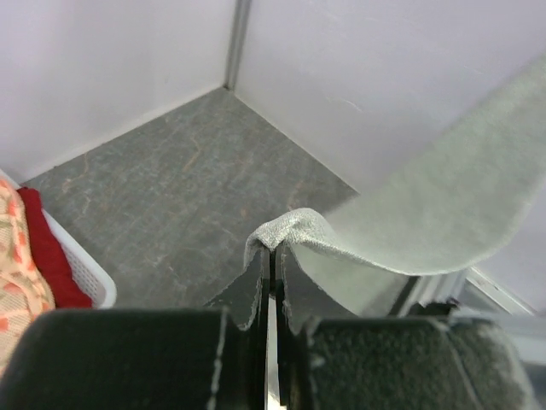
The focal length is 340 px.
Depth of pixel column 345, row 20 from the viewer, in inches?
about 26.9 in
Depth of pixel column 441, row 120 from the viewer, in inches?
about 26.5 in
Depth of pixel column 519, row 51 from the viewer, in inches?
about 21.2 in
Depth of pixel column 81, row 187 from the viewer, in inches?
about 26.2 in
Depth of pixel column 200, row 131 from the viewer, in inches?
about 32.8 in
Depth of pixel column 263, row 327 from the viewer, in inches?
about 2.6 in
